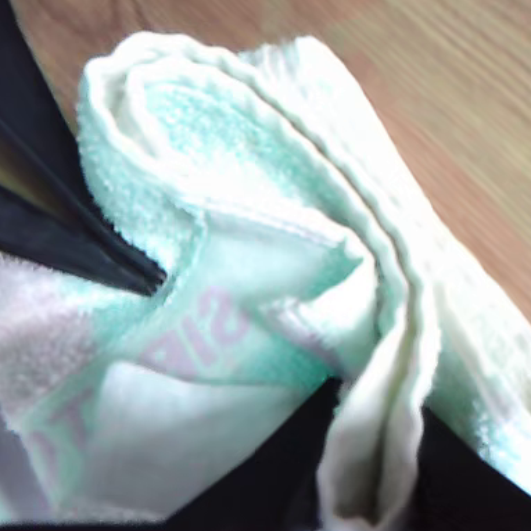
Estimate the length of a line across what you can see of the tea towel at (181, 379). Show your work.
Physical size ≈ 10.3 cm
Endpoints: (40, 482), (428, 202)
Size in the image = √((428 - 40)² + (482 - 202)²) = 478 px
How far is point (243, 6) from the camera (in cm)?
16.1
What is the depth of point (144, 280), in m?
0.145
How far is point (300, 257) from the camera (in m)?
0.121
